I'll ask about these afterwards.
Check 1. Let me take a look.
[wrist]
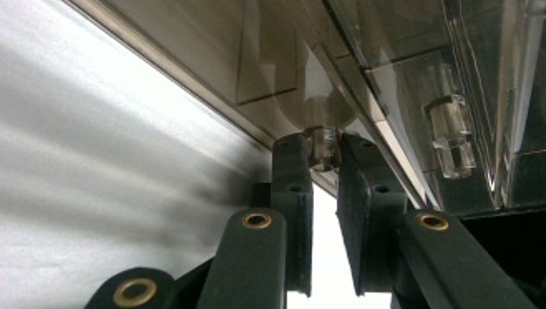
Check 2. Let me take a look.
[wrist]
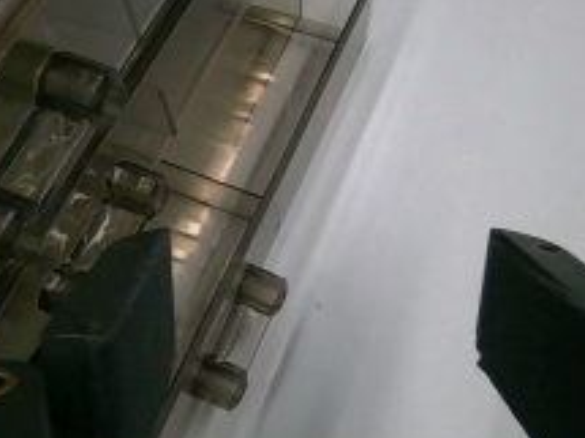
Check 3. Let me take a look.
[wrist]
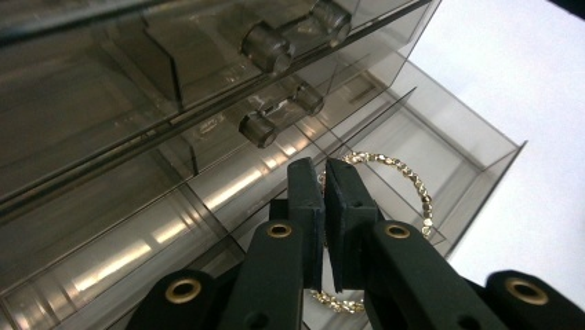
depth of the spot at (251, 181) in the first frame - 9.3 centimeters
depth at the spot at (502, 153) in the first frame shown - 10.2 centimeters
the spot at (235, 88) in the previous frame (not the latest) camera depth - 20.0 centimeters
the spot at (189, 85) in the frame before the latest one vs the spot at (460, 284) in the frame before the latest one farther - the spot at (460, 284) in the frame before the latest one
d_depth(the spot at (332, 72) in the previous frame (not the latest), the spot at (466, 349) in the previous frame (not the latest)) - 2.9 centimeters
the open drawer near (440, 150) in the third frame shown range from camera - 19.1 centimeters
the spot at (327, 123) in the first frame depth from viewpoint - 8.8 centimeters
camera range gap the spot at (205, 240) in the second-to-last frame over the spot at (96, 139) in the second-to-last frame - 6.5 centimeters
